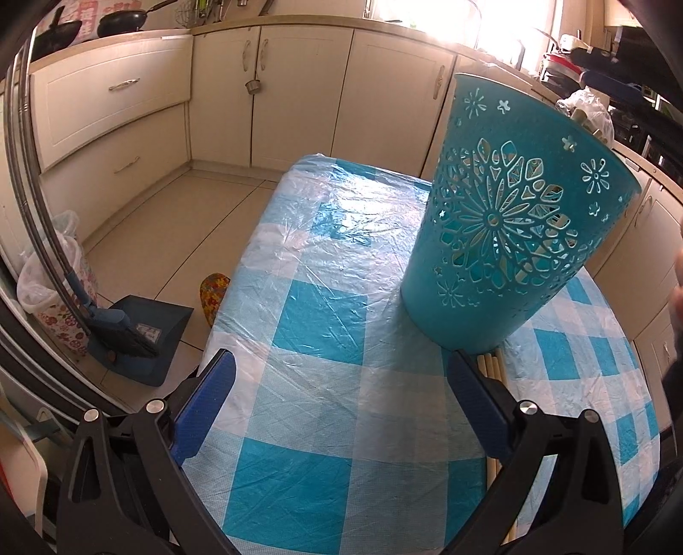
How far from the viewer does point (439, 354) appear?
166 millimetres

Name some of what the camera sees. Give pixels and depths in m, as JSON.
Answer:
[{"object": "teal cut-out basket", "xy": [507, 222], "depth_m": 0.098}, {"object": "blue-checked table", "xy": [324, 324], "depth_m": 0.167}]

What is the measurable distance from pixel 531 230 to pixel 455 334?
87 mm

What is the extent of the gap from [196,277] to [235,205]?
0.409 meters

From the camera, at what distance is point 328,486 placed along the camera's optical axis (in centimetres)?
9.8

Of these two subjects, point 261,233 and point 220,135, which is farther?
point 220,135

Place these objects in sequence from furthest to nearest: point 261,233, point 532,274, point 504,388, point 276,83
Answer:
point 276,83 → point 261,233 → point 532,274 → point 504,388

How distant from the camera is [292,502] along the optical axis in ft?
0.291

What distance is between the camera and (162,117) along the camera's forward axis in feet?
2.532

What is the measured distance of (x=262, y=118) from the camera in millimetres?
913

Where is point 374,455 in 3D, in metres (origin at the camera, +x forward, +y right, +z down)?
(0.113, 0.018, 0.092)

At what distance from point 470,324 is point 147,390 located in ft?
2.109

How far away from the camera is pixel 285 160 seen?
1047mm

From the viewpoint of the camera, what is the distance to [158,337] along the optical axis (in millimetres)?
528

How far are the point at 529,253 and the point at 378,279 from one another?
4.80 inches

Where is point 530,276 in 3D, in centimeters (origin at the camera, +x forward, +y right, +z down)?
(10.5, 9.4, 0.0)

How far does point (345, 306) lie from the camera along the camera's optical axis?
0.593ft

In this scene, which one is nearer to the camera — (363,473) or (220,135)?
(363,473)
